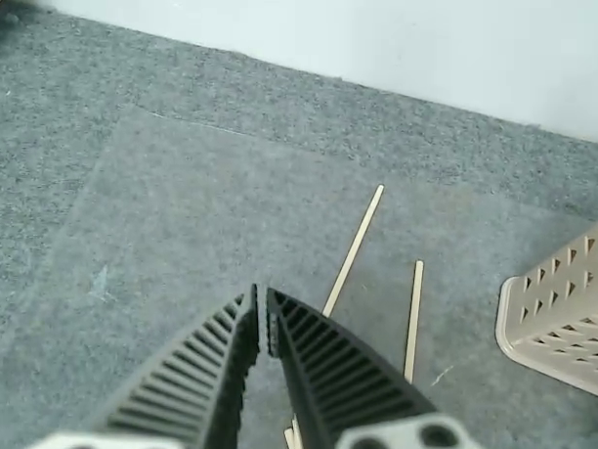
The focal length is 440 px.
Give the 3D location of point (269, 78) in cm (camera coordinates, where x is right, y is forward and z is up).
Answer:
(-3.0, 44.5, 14.6)

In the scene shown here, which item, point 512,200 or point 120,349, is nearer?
point 120,349

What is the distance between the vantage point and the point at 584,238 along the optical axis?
0.29m

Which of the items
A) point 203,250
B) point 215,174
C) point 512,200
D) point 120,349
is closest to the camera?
point 120,349

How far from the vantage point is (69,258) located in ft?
1.04

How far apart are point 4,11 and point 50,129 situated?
0.17m

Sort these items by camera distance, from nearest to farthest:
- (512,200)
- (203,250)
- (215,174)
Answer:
(203,250) < (215,174) < (512,200)

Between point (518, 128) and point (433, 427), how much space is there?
46.6 centimetres

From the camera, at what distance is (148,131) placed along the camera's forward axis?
386 mm

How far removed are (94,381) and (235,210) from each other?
0.16 metres

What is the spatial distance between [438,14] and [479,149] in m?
0.13

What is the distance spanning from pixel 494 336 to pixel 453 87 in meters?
0.25

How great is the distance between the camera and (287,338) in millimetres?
106

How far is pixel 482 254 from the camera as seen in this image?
38.1cm

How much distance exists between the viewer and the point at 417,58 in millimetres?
430

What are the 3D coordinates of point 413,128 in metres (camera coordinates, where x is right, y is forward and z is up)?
(0.115, 0.444, 0.096)

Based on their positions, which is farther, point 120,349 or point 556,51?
point 556,51

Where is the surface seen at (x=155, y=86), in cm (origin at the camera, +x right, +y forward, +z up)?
(-13.4, 41.4, 12.9)

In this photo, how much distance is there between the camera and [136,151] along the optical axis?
1.227ft

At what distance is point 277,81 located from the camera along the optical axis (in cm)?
44.5

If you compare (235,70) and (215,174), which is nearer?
(215,174)

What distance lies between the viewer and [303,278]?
342 mm

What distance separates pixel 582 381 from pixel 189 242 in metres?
0.31
